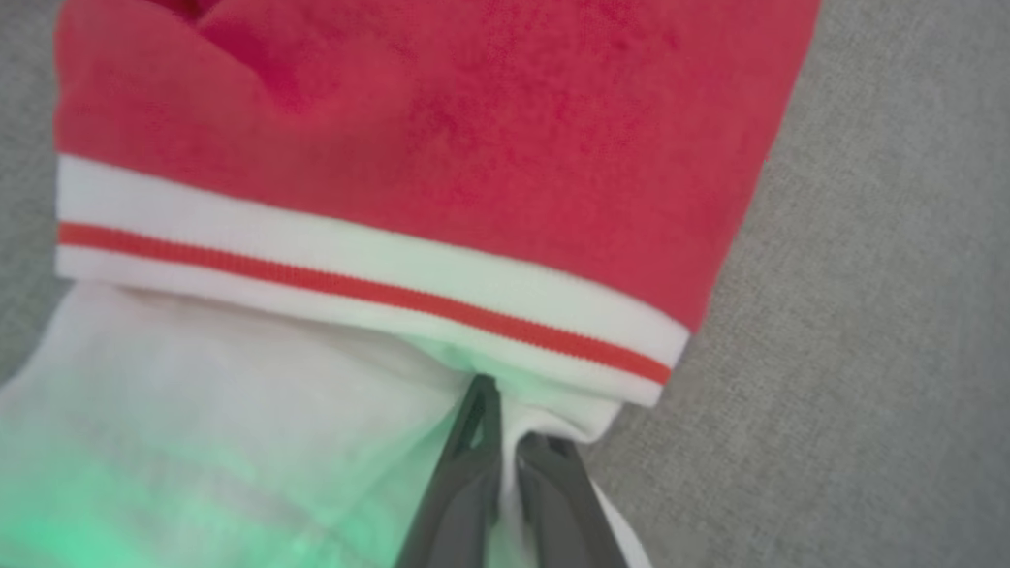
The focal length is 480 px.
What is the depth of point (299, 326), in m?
0.087
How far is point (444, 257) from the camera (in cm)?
8.5
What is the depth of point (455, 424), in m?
0.085
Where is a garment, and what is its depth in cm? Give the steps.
Location: (407, 172)
Edges: (58, 183), (674, 361)
Apparent size = √((674 - 58)² + (361 - 183)²) = 641 px
Physical size ≈ 11.2 cm
Depth = focal length · physical size / apparent size = 480 · 11.2 / 641 = 8.4 cm
